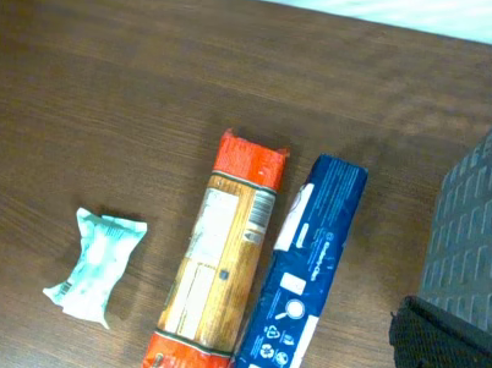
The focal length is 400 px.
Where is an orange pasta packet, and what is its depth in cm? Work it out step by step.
Position in the image: (195, 336)
Edge pixels: (184, 259), (251, 283)
Size in pixels = sqrt((251 - 184)**2 + (283 - 259)**2) = 71 px
True size ~ 7.6 cm
Distance from the camera = focal length * true size / size in pixels = 400 * 7.6 / 71 = 42.8 cm
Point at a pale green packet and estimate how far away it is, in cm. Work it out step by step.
Position in the image: (110, 235)
Edge pixels: (73, 316), (112, 216)
Size in pixels = sqrt((112 - 73)**2 + (316 - 216)**2) = 107 px
True size ~ 11.7 cm
Distance from the camera = focal length * true size / size in pixels = 400 * 11.7 / 107 = 43.7 cm
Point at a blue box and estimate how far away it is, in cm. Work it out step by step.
Position in the image: (315, 230)
Edge pixels: (268, 273), (326, 295)
Size in pixels = sqrt((326 - 268)**2 + (295 - 273)**2) = 62 px
True size ~ 5.8 cm
Distance from the camera = focal length * true size / size in pixels = 400 * 5.8 / 62 = 37.4 cm
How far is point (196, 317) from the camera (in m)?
0.412
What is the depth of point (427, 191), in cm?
45.9
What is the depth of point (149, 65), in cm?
54.7
